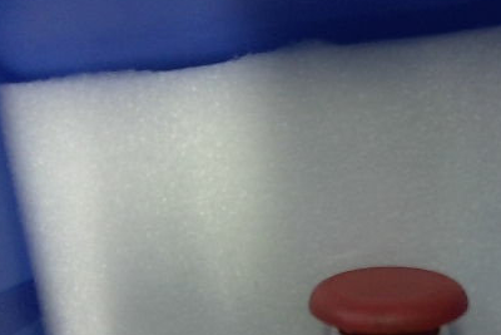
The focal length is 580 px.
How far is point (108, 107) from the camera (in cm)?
15.6
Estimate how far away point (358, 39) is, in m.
0.154
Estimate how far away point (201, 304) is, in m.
0.164
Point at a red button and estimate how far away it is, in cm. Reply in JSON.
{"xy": [390, 306], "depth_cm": 13.0}
